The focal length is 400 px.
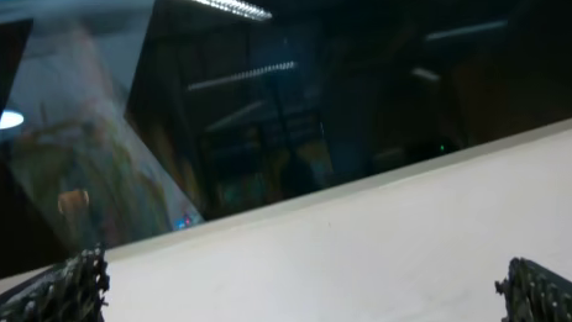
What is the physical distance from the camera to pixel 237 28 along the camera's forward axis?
875 millimetres

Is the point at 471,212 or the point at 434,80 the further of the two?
the point at 434,80

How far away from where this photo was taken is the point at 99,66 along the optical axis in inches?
33.59

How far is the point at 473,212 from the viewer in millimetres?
710

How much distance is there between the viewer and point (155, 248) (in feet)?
2.168

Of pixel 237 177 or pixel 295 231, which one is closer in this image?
pixel 295 231

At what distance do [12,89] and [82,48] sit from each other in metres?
0.155

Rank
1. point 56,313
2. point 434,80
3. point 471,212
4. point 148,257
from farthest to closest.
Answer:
point 434,80
point 471,212
point 148,257
point 56,313

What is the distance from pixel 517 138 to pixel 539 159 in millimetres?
57

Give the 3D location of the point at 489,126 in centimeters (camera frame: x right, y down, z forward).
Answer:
(44.5, -7.5, 84.2)

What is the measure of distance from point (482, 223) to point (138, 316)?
595 millimetres

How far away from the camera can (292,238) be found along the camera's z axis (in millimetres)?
679

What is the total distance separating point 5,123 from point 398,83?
0.806m

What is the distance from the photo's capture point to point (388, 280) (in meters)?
0.674

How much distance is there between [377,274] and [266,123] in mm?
365

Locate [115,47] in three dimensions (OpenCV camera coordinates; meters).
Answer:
(-0.361, -0.242, 0.862)

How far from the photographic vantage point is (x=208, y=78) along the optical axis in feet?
2.791

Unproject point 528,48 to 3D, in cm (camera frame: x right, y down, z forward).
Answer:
(56.9, -26.3, 88.7)

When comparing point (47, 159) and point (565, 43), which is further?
point (565, 43)

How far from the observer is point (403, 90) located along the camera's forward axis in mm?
853

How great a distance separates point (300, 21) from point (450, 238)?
0.551 m

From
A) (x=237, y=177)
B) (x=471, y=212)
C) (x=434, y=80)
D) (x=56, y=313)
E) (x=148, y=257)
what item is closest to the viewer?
(x=56, y=313)

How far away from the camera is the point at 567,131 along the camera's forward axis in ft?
2.488
